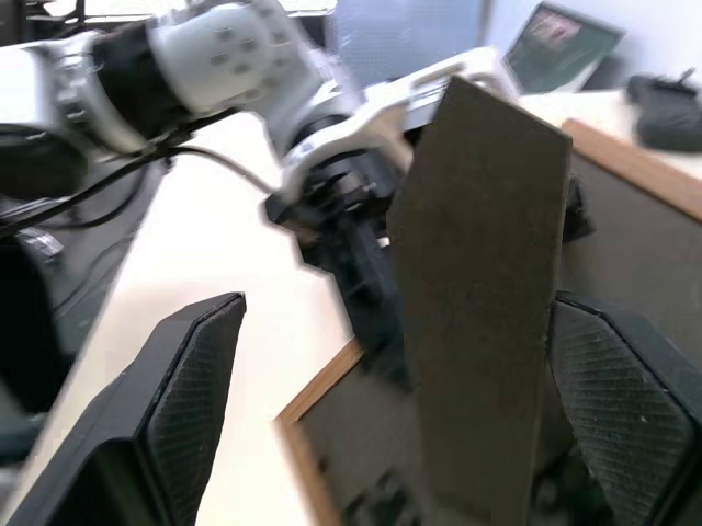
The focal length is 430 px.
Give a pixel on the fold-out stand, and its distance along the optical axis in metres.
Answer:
[476,284], 0.103 metres

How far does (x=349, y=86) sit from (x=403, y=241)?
0.15m

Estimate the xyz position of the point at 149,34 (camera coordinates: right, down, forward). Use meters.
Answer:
(-0.095, -0.111, 0.208)

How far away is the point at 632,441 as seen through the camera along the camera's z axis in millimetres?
68

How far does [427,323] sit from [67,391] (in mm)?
292

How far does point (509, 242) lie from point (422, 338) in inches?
1.34

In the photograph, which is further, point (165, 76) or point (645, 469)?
point (165, 76)

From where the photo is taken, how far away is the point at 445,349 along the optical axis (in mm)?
112

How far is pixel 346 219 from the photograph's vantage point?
0.637ft

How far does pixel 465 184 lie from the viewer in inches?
3.90

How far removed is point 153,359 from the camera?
6.8 centimetres

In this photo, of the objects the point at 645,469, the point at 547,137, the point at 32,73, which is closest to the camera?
the point at 645,469

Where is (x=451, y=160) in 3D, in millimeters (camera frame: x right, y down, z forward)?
(24, -24, 100)

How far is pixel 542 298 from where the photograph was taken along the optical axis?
0.10m

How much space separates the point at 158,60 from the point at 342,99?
0.300 feet

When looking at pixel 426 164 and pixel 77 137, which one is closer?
pixel 426 164

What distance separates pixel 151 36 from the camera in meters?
0.21

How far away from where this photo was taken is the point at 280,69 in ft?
0.72
